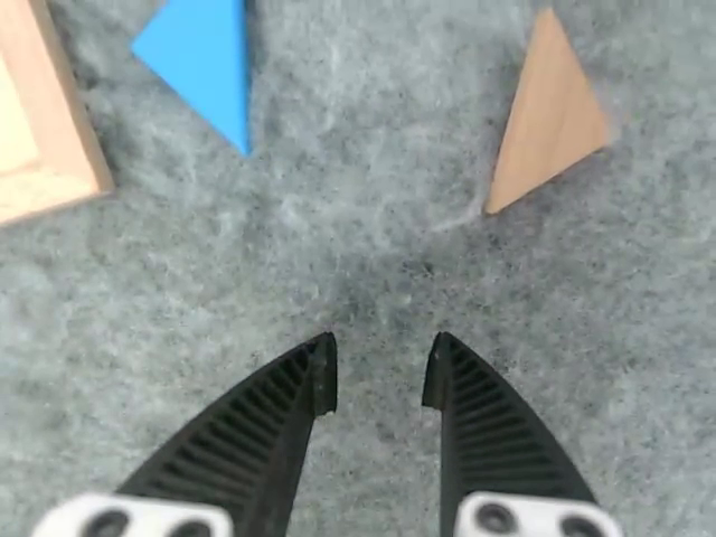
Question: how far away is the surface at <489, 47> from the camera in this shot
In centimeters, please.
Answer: It's about 12.7 centimeters away.

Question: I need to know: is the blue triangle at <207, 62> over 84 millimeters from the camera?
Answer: yes

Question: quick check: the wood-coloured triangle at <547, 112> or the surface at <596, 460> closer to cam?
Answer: The nearer one is the wood-coloured triangle at <547, 112>.

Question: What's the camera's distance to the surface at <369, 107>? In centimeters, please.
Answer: Roughly 12.7 centimeters from the viewpoint.

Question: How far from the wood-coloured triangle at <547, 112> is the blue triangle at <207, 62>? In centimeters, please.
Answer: Roughly 8.0 centimeters in a straight line.

